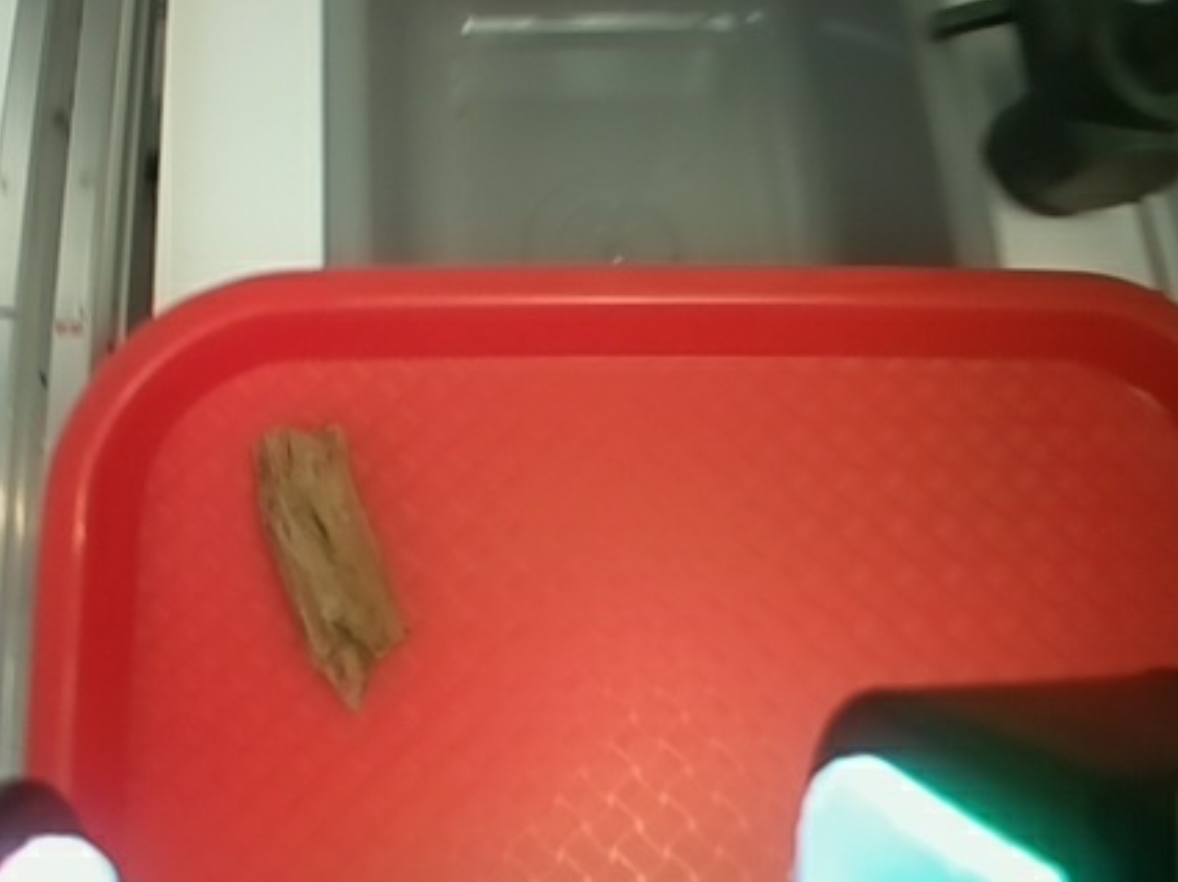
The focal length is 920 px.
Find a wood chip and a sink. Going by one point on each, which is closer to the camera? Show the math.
Wood chip: at (330, 559), depth ≈ 19.7 cm
Sink: at (642, 89), depth ≈ 27.5 cm
Comparison: 19.7 < 27.5
Closer: wood chip
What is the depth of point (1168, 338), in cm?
21.1
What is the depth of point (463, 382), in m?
0.221
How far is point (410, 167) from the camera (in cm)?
25.5
